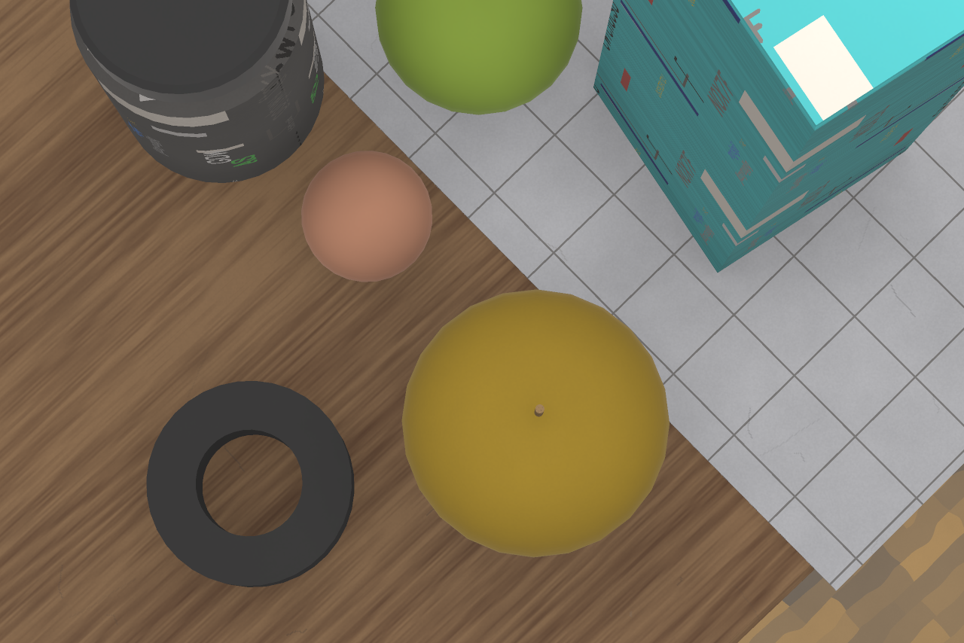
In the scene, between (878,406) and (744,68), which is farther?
(878,406)

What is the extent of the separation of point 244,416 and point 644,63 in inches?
6.52

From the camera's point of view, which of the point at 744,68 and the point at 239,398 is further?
the point at 239,398

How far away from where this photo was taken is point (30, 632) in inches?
29.87

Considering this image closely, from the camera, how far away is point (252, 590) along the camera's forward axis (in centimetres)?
76.1

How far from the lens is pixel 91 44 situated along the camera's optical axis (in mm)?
656

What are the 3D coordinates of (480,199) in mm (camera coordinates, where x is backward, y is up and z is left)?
(-776, 38, 0)

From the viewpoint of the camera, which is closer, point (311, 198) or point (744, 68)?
point (744, 68)

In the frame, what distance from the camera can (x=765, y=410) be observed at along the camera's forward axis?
0.77m

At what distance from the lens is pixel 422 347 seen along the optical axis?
77.1cm

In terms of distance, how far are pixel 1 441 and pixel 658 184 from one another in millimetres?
218

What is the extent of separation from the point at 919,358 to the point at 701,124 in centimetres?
14.6

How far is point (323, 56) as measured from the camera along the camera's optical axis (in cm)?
78.1

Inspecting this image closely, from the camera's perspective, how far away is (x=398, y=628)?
760 mm

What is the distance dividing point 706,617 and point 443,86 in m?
0.18

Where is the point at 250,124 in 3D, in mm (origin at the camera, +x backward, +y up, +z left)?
(-702, 56, 65)

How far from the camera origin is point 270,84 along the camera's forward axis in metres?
0.68

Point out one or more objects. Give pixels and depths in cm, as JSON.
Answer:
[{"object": "ball", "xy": [367, 216], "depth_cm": 73.6}]
